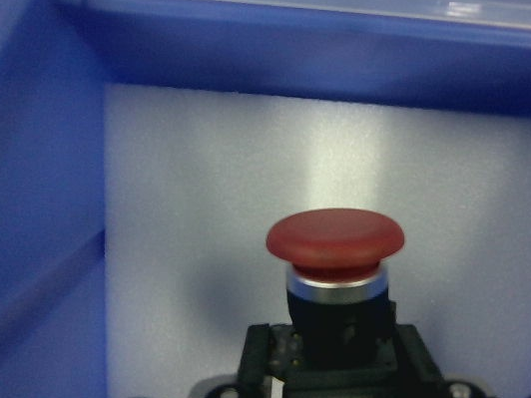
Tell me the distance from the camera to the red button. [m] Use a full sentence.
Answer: From where the picture was taken, the red button is about 0.134 m away.
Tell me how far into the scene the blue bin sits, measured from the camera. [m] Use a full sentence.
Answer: The camera sees the blue bin at a depth of 0.122 m.
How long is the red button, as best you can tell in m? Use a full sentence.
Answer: The actual length of the red button is close to 0.041 m.
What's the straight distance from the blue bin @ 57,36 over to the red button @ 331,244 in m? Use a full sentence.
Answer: The vector from the blue bin @ 57,36 to the red button @ 331,244 has a length of 0.094 m.
